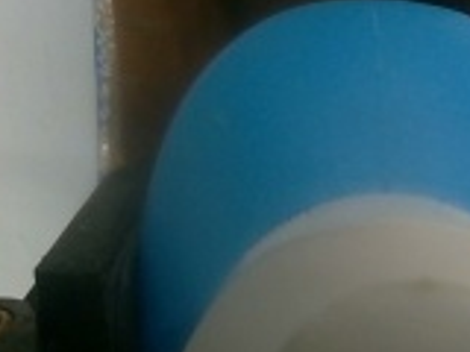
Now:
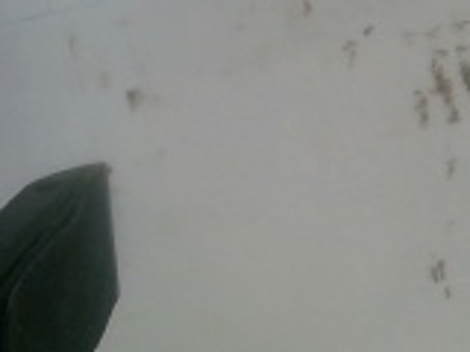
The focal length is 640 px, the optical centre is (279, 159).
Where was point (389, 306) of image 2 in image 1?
out of view
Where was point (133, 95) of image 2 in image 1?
out of view
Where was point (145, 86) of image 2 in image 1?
out of view
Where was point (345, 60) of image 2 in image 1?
out of view
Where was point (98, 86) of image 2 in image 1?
out of view
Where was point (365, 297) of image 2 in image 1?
out of view
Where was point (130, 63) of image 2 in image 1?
out of view
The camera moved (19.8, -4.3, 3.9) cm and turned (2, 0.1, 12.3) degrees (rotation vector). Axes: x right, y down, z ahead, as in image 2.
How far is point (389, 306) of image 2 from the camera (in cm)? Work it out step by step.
Same point in image 1: out of view, so can't triangulate
Estimated depth: about 26.8 cm
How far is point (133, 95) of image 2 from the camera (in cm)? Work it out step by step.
Same point in image 1: out of view, so can't triangulate
Estimated depth: about 26.1 cm
